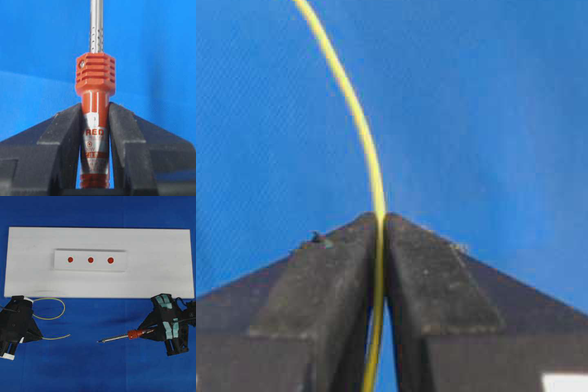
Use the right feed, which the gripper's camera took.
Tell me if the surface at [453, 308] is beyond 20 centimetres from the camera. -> No.
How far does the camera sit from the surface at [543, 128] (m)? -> Somewhere near 0.259 metres.
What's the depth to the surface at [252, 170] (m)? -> I'd estimate 0.235 metres.
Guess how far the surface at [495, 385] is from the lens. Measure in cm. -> 6.9 centimetres, roughly.
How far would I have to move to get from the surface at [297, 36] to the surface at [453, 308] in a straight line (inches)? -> Estimated: 6.8 inches.
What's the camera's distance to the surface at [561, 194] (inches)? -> It's about 10.1 inches away.
